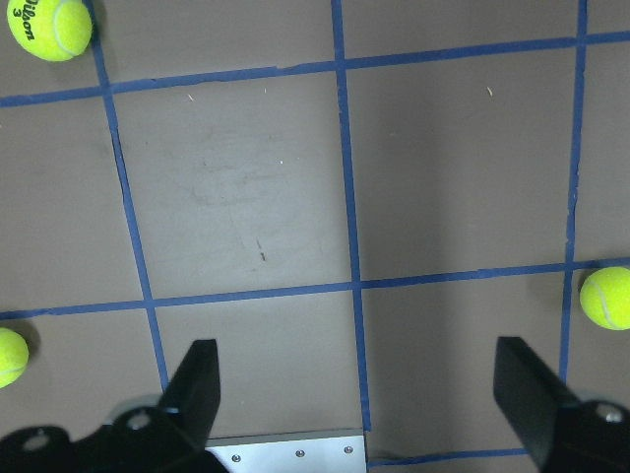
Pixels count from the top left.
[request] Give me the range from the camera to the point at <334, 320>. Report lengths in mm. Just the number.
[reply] 533
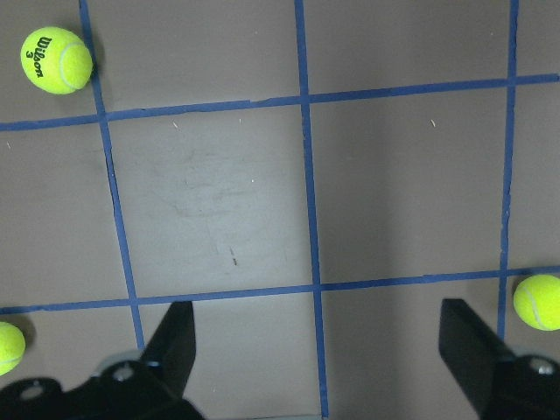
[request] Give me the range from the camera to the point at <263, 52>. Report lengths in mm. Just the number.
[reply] 465
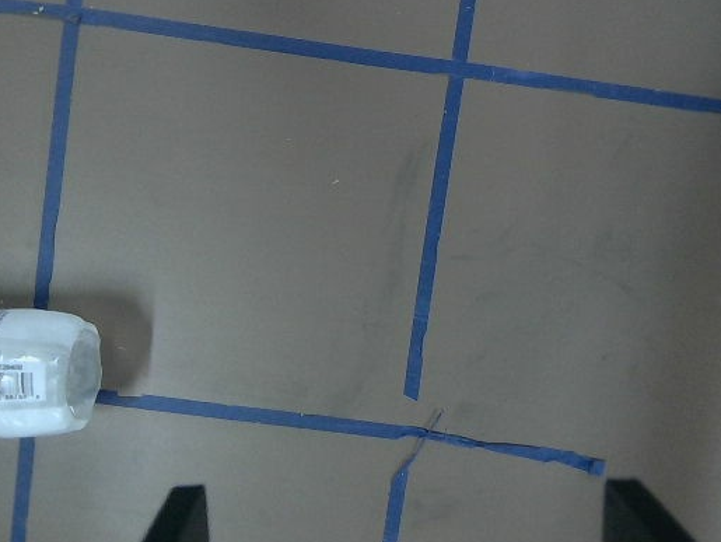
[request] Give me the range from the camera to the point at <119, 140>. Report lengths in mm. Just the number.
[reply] 407
